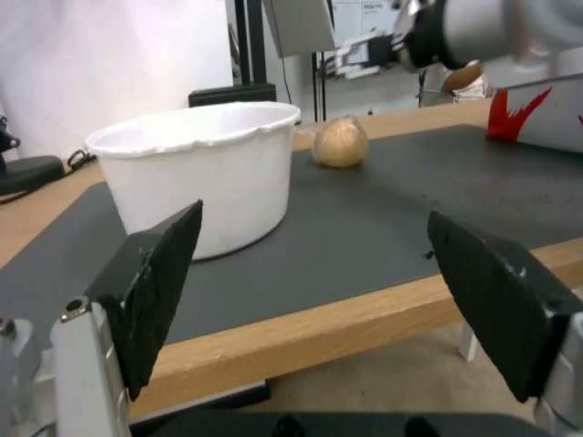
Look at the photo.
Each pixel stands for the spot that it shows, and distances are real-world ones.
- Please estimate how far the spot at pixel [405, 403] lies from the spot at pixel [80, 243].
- Best guess: 106.9 centimeters.
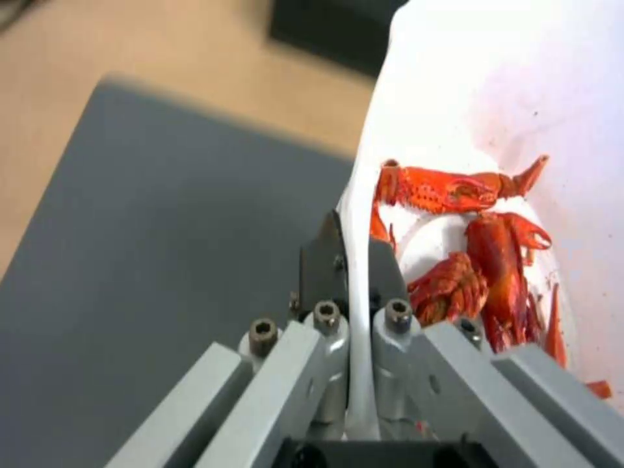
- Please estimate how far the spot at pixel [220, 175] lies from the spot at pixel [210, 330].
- Best guess: 13.7 centimeters.
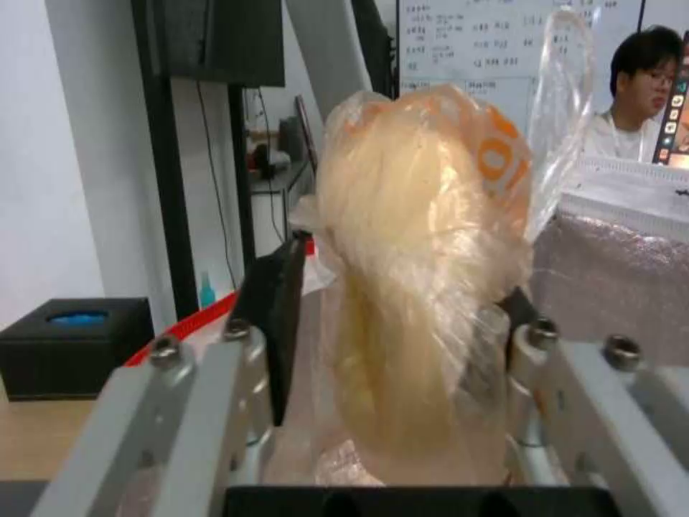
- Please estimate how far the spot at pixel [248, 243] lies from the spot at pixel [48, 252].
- Best guess: 71.9 centimeters.
